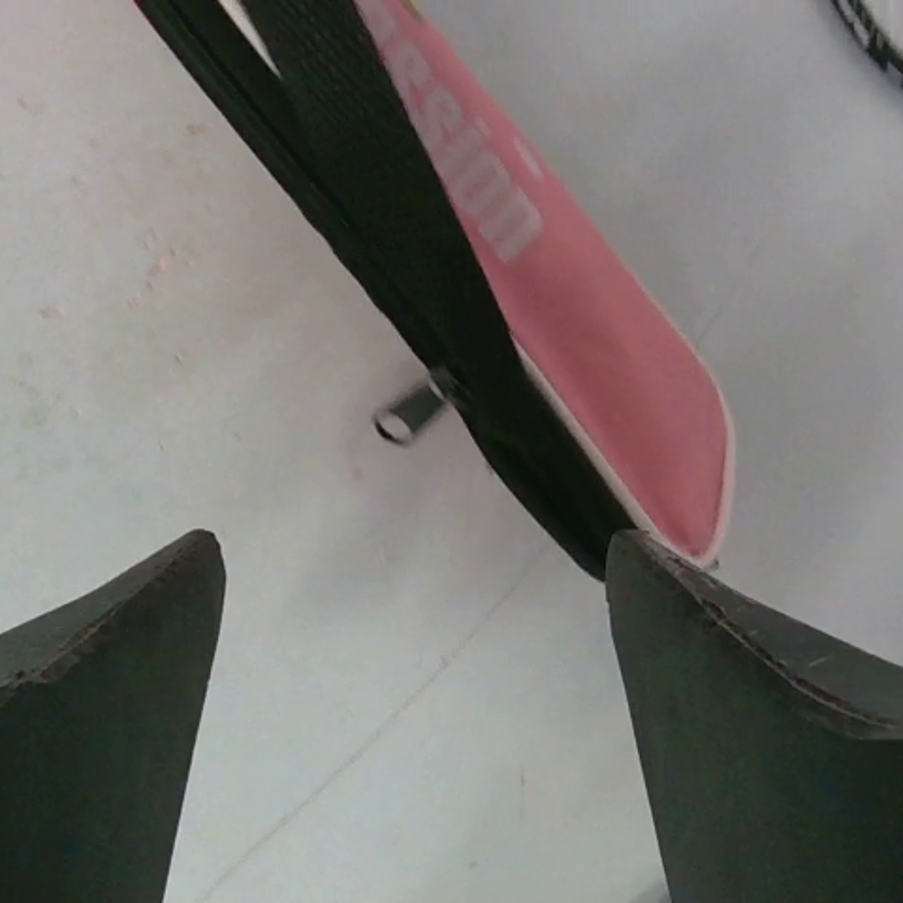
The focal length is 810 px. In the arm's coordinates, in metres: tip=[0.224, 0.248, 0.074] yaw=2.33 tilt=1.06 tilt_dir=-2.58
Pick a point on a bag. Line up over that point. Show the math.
Bag: pixel (565, 367)
Where the gripper would land: (327, 555)
Error right in the image: about 0.028 m
Error up in the image: about 0.034 m
Image right, in the arm's axes = (cos(yaw), sin(yaw)) = (cos(2.33), sin(2.33)) = (-0.688, 0.725)
Image up, in the arm's axes = (-sin(yaw), cos(yaw)) = (-0.725, -0.688)
Move = error right * image right + error up * image up = 0.028 * (-0.688, 0.725) + 0.034 * (-0.725, -0.688) = (-0.044, -0.003) m
New position = tip + move = (0.224, 0.248) + (-0.044, -0.003) = (0.180, 0.245) m
Length of the move = sqrt((-0.044)^2 + (-0.003)^2) = 0.044 m
Already lined up (within 0.02 m)? 0.044 >= 0.02, so no
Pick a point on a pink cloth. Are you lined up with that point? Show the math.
Pink cloth: pixel (621, 375)
Where the gripper would land: (327, 555)
Error right in the image: about 0.039 m
Error up in the image: about 0.033 m
Image right, in the arm's axes = (cos(yaw), sin(yaw)) = (cos(2.33), sin(2.33)) = (-0.688, 0.725)
Image up, in the arm's axes = (-sin(yaw), cos(yaw)) = (-0.725, -0.688)
Move = error right * image right + error up * image up = 0.039 * (-0.688, 0.725) + 0.033 * (-0.725, -0.688) = (-0.051, 0.006) m
New position = tip + move = (0.224, 0.248) + (-0.051, 0.006) = (0.173, 0.254) m
Length of the move = sqrt((-0.051)^2 + 0.006^2) = 0.051 m
Lined up (within 0.02 m)? 0.051 >= 0.02, so no
